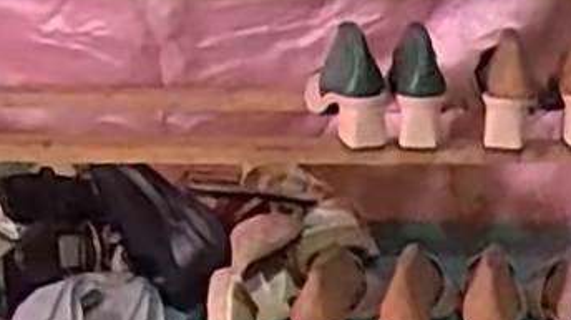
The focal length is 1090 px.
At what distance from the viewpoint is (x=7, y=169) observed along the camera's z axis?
57.58 inches

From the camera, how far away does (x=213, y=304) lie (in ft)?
4.359

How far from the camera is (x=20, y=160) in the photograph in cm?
138.1

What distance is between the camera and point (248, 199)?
1.445m

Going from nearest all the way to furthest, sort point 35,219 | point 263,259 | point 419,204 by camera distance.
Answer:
point 263,259, point 35,219, point 419,204

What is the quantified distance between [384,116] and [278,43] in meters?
0.358

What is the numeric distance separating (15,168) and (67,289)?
0.602ft

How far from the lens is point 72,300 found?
1328 mm

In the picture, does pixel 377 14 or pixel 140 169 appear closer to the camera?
pixel 140 169

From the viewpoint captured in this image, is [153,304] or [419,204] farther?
[419,204]

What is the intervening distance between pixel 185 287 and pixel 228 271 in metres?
0.118

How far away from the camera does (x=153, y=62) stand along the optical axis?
1.649 metres

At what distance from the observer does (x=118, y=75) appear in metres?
1.683

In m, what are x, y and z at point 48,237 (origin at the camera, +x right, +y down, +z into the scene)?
(-0.313, 0.104, 1.462)

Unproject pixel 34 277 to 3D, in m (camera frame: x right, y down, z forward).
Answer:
(-0.317, 0.149, 1.393)

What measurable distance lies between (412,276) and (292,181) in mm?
198

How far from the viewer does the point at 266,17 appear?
59.64 inches

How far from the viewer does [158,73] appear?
5.541ft

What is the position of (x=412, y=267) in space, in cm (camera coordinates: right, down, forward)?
(15.7, 13.3, 134.1)

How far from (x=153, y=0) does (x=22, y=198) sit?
1.023 ft

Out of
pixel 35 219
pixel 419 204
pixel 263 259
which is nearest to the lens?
pixel 263 259

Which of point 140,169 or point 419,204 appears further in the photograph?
point 419,204

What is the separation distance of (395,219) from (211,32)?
0.413 meters
